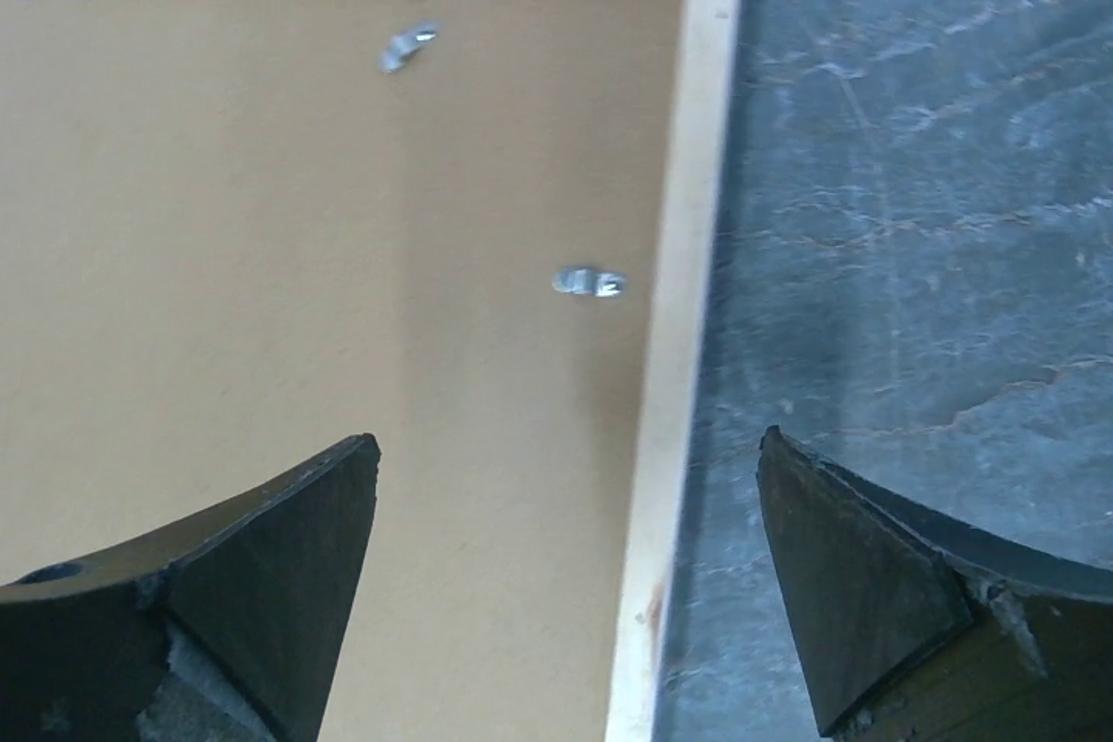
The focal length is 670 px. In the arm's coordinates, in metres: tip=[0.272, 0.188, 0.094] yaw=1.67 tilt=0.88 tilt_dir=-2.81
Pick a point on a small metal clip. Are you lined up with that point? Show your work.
Small metal clip: pixel (405, 45)
Where the gripper would land if it went straight down: (630, 413)
Offset right in the picture ≈ -0.076 m
Offset up in the picture ≈ 0.125 m
Picture right, in the arm's axes = (cos(yaw), sin(yaw)) = (cos(1.67), sin(1.67)) = (-0.099, 0.995)
Picture up, in the arm's axes = (-sin(yaw), cos(yaw)) = (-0.995, -0.099)
Move = offset right × picture right + offset up × picture up = -0.076 × (-0.099, 0.995) + 0.125 × (-0.995, -0.099) = (-0.117, -0.088) m
Target = tip + move = (0.272, 0.188) + (-0.117, -0.088) = (0.155, 0.100) m
Length of the move = √((-0.117)² + (-0.088)²) = 0.146 m
Lined up (within 0.02 m)? 0.146 ≥ 0.02, so no
